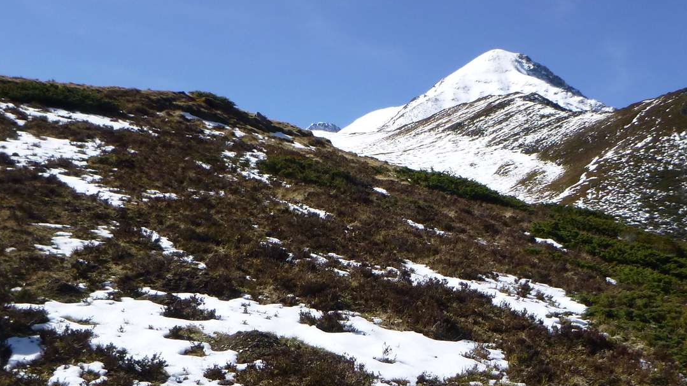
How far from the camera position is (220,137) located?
31416mm

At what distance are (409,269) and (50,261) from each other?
8778mm

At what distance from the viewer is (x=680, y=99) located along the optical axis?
226ft

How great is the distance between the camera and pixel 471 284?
15.6m

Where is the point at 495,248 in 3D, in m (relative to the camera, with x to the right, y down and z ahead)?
(5.60, 2.06, 20.20)

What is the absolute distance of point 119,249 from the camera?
1396 centimetres

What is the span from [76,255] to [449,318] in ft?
27.7

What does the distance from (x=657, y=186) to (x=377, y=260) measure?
45.4m

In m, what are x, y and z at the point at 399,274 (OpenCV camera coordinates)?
(1.56, 2.24, 15.19)

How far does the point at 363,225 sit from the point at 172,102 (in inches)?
896

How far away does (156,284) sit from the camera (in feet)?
41.3

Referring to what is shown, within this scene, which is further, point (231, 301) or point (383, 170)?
point (383, 170)

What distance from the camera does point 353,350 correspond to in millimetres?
10330

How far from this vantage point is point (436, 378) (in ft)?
30.9

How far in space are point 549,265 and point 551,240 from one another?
518cm

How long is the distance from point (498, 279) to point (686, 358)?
5.98 m

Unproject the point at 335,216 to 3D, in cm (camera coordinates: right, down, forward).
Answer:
(-21, 90, 2065)

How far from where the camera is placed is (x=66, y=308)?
10761mm

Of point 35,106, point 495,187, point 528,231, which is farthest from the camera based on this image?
point 495,187

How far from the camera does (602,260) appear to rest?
21014 mm

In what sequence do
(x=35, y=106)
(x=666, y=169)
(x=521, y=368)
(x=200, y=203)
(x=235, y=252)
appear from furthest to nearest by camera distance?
(x=666, y=169) → (x=35, y=106) → (x=200, y=203) → (x=235, y=252) → (x=521, y=368)

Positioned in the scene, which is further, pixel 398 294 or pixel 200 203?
pixel 200 203

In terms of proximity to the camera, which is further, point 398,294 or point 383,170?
point 383,170
